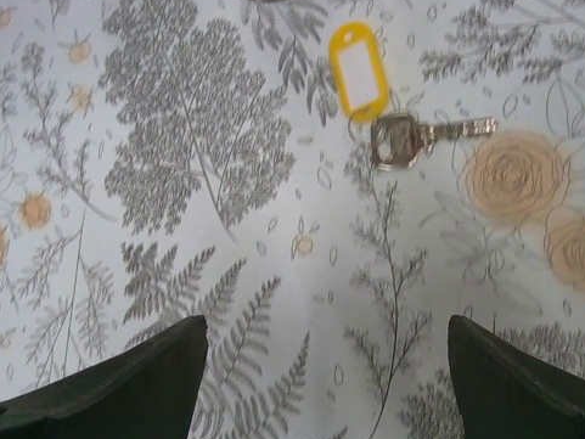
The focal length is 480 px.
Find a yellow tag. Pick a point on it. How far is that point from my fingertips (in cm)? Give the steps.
Where the fingertips would meet: at (325, 325), depth ≈ 14.9 cm
Yellow tag: at (358, 69), depth ≈ 21.7 cm
Ahead = object depth − fingertip depth = 21.7 − 14.9 = 6.8 cm
Right of the fingertips ≈ 1.4 cm
Down from the fingertips ≈ -10.8 cm
Total distance = √(ahead² + right² + down²) = √(6.8² + 1.4² + (-10.8)²) = 12.8 cm
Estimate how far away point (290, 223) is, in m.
0.22
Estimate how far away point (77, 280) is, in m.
0.25
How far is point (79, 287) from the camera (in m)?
0.25
